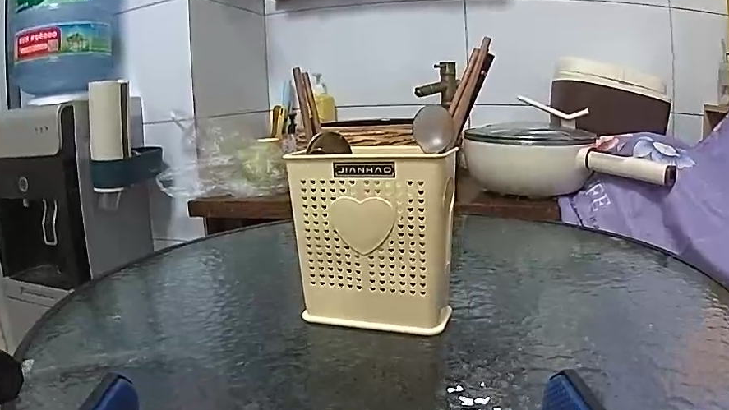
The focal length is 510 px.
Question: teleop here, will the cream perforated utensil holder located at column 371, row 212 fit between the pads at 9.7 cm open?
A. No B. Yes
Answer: A. No

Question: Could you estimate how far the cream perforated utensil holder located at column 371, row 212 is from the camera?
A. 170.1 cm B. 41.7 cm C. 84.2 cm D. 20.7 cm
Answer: B. 41.7 cm

